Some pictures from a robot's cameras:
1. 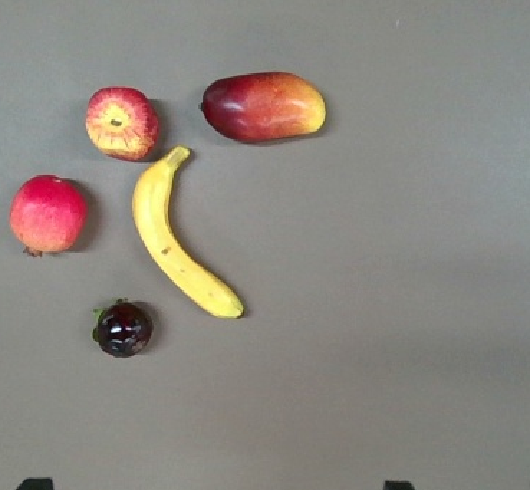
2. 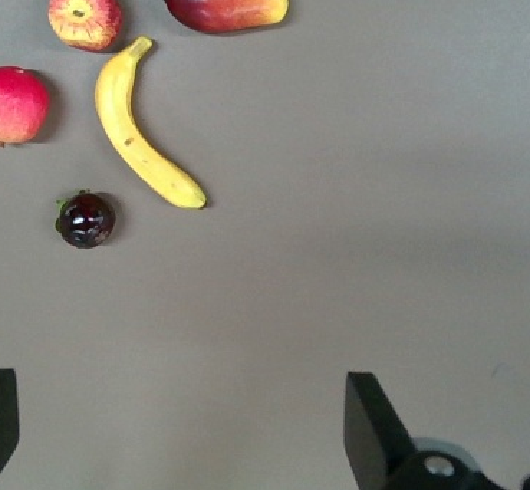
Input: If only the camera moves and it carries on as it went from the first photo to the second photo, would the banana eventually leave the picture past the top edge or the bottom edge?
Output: The top edge
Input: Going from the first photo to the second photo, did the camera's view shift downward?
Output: Yes
